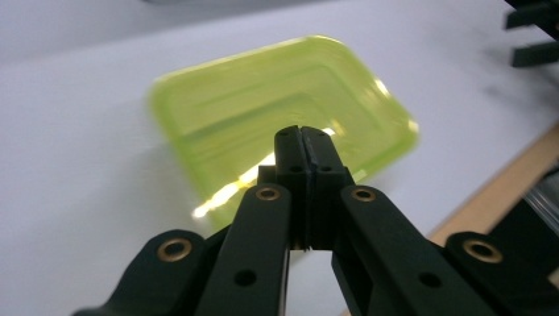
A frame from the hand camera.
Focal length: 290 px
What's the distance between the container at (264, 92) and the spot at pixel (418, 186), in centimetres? The distance is about 14.7cm.
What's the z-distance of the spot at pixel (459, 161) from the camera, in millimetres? Roughly 251mm.
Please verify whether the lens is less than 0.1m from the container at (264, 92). No
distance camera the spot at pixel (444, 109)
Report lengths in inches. The depth is 11.1in.
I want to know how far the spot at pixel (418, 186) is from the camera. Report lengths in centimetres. 22.6cm from the camera.
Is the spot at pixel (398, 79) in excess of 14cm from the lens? Yes
